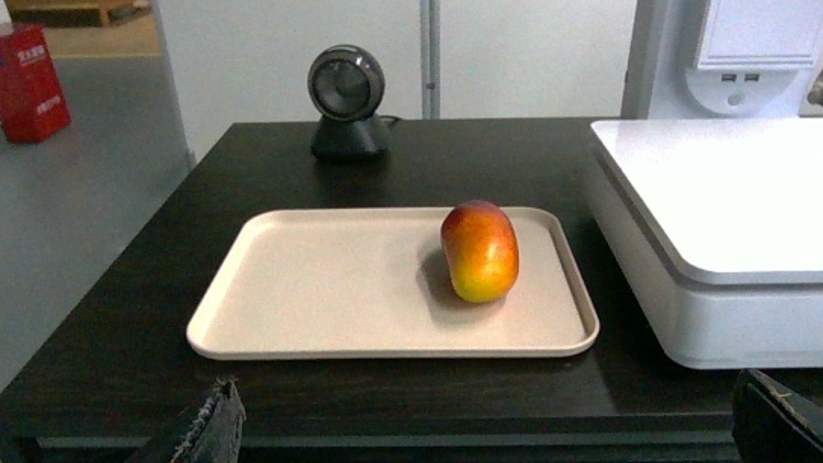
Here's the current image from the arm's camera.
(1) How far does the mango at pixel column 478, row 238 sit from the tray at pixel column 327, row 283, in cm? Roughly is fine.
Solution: roughly 14 centimeters
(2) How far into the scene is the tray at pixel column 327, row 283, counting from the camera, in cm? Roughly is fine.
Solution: 51 centimeters, roughly.
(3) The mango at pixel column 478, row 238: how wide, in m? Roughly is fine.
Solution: I'd say 0.06 meters.
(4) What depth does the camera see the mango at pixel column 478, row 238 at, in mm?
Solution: I'd estimate 468 millimeters.
